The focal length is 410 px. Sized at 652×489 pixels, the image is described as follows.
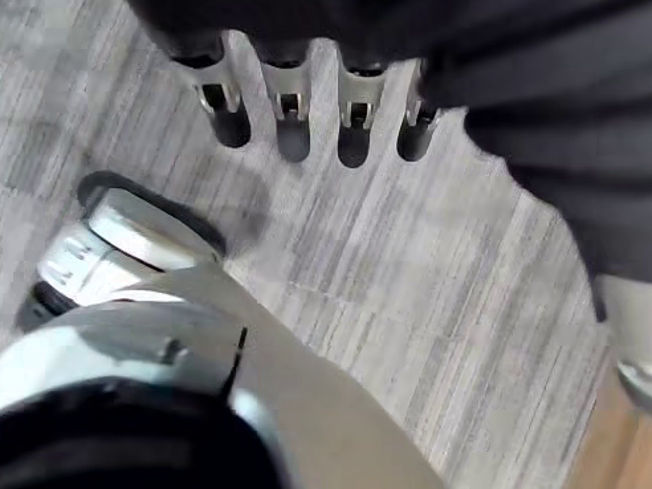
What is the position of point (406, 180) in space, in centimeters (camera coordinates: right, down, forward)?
(10.9, -8.6, 55.4)

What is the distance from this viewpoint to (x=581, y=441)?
2.079ft

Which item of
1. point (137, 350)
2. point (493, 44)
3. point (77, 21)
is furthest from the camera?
point (77, 21)

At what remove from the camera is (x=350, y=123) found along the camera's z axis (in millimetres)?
183

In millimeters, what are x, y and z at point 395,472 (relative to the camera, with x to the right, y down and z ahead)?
(22, 72, 129)

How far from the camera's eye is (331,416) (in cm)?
13.4

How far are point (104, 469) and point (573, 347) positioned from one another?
26.21 inches

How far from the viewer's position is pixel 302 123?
19.6cm

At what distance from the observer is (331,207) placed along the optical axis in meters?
0.548

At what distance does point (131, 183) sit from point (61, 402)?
1.494 ft

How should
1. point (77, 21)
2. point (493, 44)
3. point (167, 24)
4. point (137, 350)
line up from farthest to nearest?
point (77, 21) > point (137, 350) > point (167, 24) > point (493, 44)

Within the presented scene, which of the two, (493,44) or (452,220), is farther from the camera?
(452,220)

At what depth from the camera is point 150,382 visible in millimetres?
123

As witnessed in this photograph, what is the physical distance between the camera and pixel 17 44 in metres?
0.500

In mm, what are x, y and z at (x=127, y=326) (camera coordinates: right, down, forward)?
(-65, 27, 141)

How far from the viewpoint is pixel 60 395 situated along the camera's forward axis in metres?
0.115

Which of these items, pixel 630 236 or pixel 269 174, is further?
pixel 269 174

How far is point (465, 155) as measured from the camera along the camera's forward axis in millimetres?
557

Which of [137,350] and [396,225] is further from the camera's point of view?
[396,225]

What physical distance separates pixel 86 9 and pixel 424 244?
0.503 metres

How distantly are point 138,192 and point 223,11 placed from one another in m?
0.478

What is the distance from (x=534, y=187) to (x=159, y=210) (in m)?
0.504

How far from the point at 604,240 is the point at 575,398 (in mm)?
688
